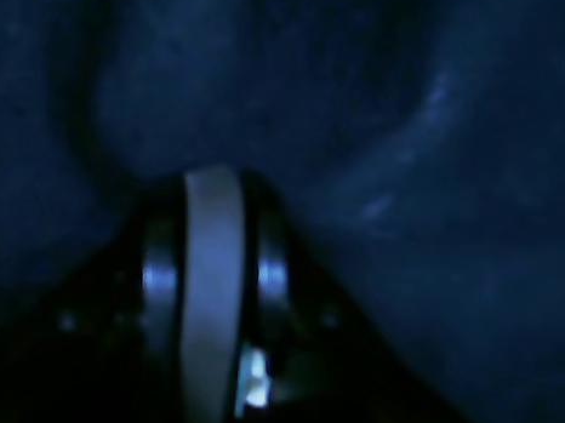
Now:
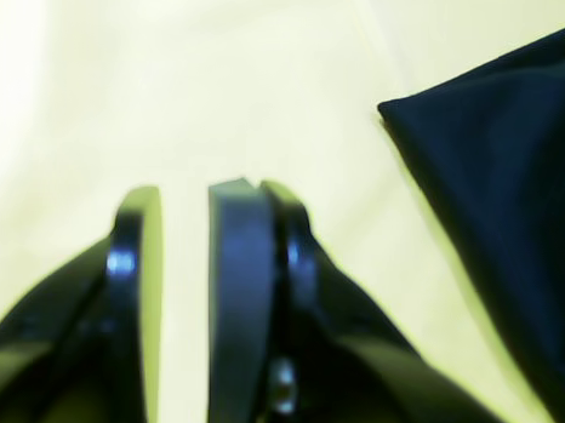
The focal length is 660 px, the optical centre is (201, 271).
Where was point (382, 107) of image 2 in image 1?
out of view
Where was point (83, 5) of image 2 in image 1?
out of view
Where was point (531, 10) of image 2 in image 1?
out of view
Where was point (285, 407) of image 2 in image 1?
on the gripper
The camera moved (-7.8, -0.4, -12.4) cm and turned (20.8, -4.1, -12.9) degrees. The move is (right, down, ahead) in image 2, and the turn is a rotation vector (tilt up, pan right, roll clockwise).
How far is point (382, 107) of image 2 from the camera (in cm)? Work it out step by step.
Same point in image 1: out of view, so can't triangulate
Depth by eye ~ 26.1 cm
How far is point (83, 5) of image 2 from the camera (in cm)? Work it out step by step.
Same point in image 1: out of view, so can't triangulate
Depth by eye ~ 24.3 cm
